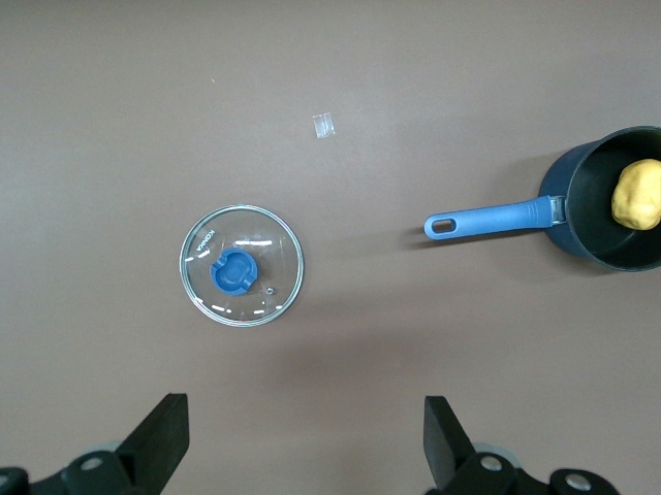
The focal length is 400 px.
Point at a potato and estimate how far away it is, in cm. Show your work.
Pixel: (636, 193)
Edges: (636, 162), (636, 229)
Size in the image = 229 − 162 = 67 px
Physical size ≈ 8.5 cm
Distance from the camera = focal length × physical size / size in the image = 400 × 8.5 / 67 = 50.7 cm
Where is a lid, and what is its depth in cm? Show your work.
Pixel: (243, 266)
Edges: (180, 266), (303, 266)
Size in the image = 303 − 180 = 123 px
Physical size ≈ 17.2 cm
Distance from the camera = focal length × physical size / size in the image = 400 × 17.2 / 123 = 55.9 cm
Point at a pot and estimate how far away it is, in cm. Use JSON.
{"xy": [605, 205], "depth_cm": 53.7}
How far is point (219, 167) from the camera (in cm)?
54.5
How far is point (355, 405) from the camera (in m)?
0.583
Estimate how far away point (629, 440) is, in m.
0.586
